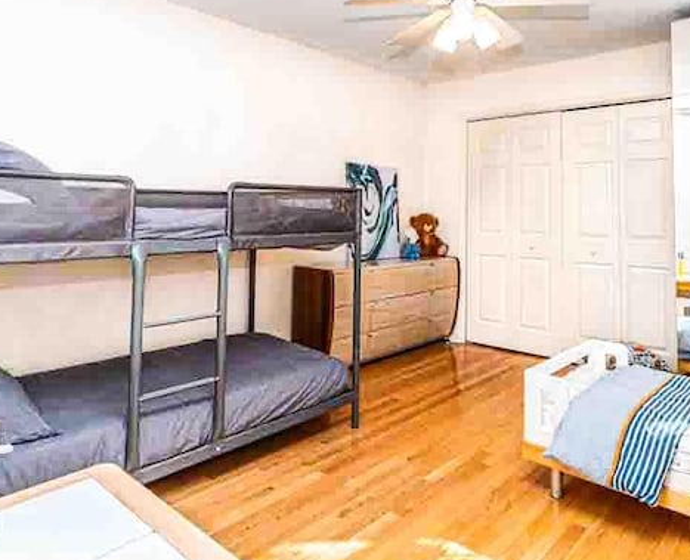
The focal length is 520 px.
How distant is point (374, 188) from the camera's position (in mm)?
4720

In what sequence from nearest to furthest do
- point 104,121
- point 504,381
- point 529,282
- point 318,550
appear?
point 318,550, point 104,121, point 504,381, point 529,282

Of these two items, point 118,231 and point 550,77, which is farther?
point 550,77

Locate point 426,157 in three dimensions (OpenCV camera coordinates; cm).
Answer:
(83, -126, 530)

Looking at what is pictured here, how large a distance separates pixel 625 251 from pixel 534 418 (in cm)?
237

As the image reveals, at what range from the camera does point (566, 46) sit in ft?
13.2

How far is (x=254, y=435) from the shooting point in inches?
105

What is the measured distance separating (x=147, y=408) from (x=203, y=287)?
4.25 ft

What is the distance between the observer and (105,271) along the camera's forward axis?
308 cm

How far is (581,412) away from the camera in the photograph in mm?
2331

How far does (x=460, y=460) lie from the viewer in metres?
2.81

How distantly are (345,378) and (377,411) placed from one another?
460mm

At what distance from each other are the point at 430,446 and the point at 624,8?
2.97 meters

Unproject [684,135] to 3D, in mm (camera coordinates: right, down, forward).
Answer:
(2212, -948, 3415)

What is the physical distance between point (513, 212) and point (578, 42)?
4.96ft

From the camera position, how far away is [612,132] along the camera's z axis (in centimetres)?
422

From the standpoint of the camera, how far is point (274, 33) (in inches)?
149

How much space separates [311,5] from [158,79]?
1.08 meters

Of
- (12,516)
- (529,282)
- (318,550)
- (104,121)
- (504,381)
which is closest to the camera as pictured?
(12,516)

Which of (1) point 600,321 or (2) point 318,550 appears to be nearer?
(2) point 318,550

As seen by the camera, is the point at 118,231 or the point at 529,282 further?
the point at 529,282

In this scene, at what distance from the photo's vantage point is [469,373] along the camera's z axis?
14.0 feet

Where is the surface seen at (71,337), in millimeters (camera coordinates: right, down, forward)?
(-1562, 325, 2986)
